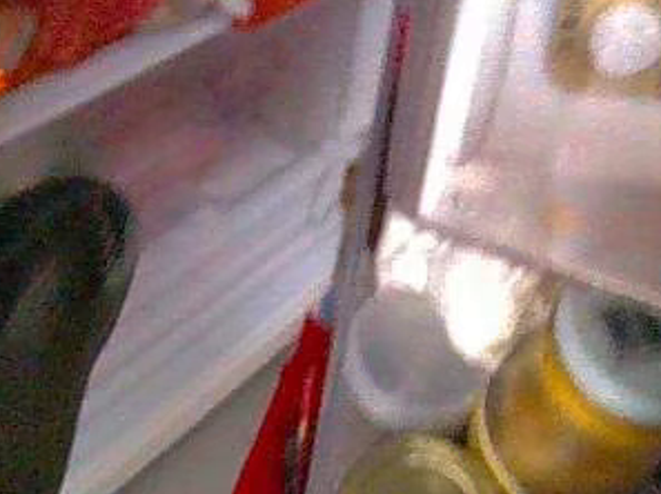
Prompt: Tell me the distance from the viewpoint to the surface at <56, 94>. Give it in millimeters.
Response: The camera is 590 mm from the surface at <56, 94>.

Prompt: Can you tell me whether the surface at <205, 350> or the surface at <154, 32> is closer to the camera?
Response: The surface at <154, 32>, by the look of it.

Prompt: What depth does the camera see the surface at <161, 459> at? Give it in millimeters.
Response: Depth: 891 mm.

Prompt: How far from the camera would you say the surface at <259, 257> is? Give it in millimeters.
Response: Somewhere near 898 mm.

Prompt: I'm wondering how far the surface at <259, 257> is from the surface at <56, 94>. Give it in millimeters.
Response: Looks like 345 mm.

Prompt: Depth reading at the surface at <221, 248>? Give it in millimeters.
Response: The surface at <221, 248> sits about 879 mm away.

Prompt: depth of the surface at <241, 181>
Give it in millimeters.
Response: It's 890 mm away.

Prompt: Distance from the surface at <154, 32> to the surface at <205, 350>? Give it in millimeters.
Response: That's roughly 337 mm.

